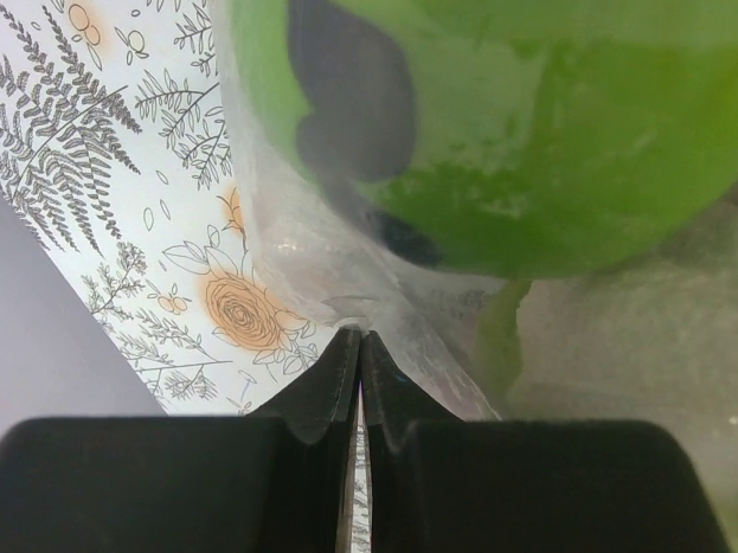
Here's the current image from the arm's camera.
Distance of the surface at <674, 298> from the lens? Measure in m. 0.122
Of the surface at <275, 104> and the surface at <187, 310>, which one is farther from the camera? surface at <187, 310>
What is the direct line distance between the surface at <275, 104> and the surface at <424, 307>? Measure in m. 0.083
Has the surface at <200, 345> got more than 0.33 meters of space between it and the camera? No
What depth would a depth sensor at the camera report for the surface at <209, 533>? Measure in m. 0.029
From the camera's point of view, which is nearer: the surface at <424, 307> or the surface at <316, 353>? surface at <424, 307>
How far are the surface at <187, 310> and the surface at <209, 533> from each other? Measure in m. 0.211
